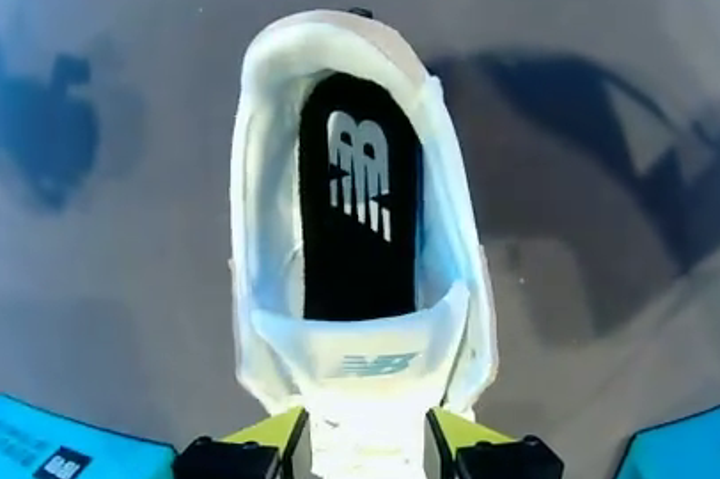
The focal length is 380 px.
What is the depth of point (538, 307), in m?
0.22
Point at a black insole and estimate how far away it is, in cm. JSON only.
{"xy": [359, 194], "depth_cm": 16.9}
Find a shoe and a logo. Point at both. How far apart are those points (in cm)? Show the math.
Shoe: pixel (359, 265), depth ~ 17.8 cm
Logo: pixel (359, 146), depth ~ 16.2 cm
Difference across the image ~ 5.3 cm
Depth difference = 17.8 - 16.2 = 1.6 cm
Straight-line distance = sqrt(difference across the image**2 + depth difference**2) = sqrt(5.3**2 + 1.6**2) = 5.5 cm
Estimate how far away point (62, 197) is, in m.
0.23
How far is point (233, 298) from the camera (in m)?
0.24
